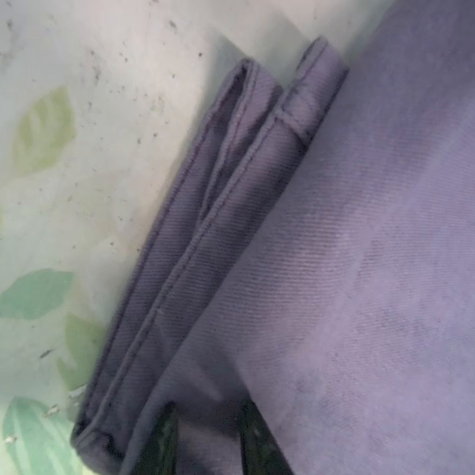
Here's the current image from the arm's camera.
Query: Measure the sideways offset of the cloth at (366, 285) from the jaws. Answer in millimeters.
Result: right by 60
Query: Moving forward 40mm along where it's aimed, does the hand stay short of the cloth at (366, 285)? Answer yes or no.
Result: no
